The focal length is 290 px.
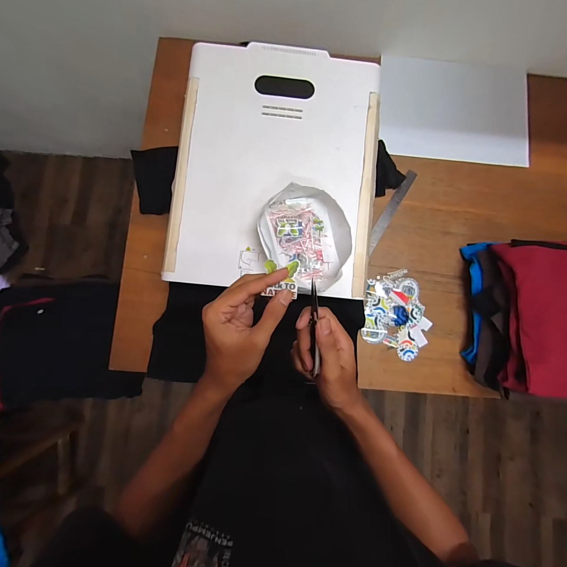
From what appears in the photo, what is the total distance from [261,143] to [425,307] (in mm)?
559

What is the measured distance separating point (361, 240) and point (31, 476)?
157.7 centimetres

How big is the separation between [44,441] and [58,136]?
1525 millimetres

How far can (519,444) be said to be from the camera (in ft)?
4.835

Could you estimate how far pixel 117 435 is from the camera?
1.400m

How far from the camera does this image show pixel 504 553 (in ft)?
4.663

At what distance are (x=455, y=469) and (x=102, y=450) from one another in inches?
69.36

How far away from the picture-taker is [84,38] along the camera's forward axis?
139.1 centimetres

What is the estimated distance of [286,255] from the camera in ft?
1.808

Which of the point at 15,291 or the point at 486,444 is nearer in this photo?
the point at 15,291

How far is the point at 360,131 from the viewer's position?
0.589 metres

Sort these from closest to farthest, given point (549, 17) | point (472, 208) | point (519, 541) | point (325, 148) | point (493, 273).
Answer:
point (325, 148) → point (493, 273) → point (472, 208) → point (549, 17) → point (519, 541)

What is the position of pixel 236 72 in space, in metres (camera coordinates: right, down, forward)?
(-0.097, -0.438, 0.593)

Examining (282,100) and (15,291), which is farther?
(15,291)

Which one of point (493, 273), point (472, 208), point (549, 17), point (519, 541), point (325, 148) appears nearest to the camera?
point (325, 148)

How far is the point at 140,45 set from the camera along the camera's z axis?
1591 mm

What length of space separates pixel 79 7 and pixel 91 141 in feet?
1.918

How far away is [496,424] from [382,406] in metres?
0.594

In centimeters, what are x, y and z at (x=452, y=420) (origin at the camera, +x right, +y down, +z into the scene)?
(87.0, 70.3, 147.0)

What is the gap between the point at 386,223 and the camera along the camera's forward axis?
74.7 centimetres

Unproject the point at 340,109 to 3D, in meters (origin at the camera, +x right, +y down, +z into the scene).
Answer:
(0.118, -0.360, 0.592)

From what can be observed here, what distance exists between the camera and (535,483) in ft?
4.754

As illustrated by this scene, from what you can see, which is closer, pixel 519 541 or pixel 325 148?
pixel 325 148
